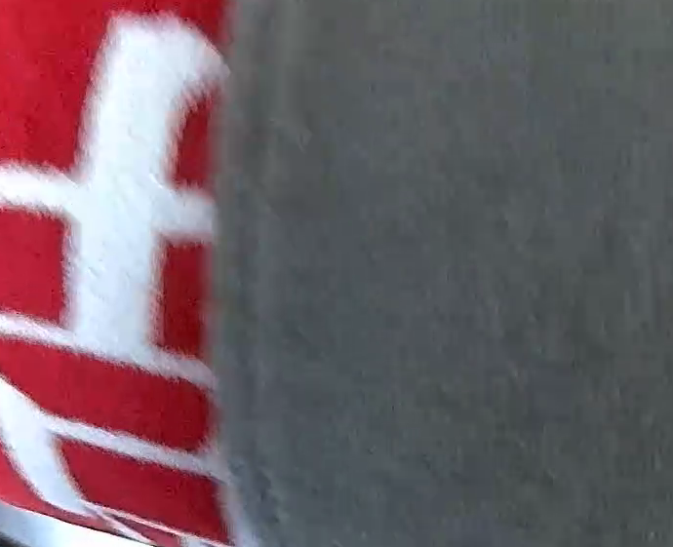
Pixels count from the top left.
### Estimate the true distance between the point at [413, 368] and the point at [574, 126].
Around 3.6 centimeters, point to point.

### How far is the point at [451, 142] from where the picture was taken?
It's 6.6 centimeters away.

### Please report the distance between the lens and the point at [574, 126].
Somewhere near 6.2 centimeters.

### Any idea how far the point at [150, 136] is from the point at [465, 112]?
Close to 4.1 centimeters.

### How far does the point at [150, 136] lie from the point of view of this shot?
Approximately 7.7 centimeters.

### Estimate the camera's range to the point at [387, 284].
It's roughly 7.3 centimeters from the lens.

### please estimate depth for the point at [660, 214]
Maybe 6.2 centimeters.

